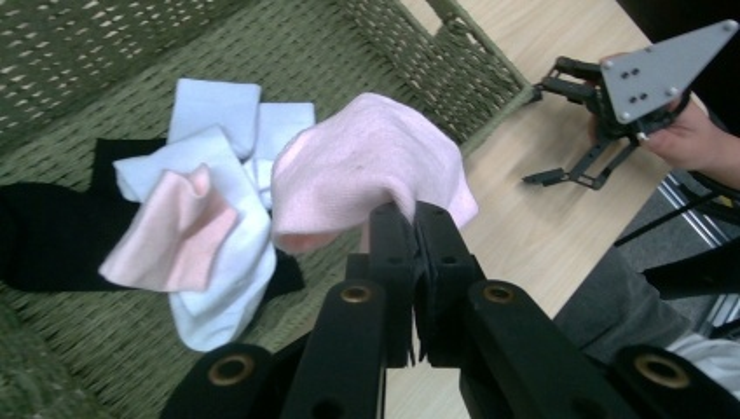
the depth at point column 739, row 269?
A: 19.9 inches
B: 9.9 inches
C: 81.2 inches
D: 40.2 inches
A

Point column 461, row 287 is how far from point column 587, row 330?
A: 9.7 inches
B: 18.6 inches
B

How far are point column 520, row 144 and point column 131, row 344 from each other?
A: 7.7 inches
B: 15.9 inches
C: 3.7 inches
B

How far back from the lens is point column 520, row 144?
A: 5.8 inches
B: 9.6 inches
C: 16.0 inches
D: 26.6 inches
C

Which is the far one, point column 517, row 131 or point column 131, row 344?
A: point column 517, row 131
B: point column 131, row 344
A

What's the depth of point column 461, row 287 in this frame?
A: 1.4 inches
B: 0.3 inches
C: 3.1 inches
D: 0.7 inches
C

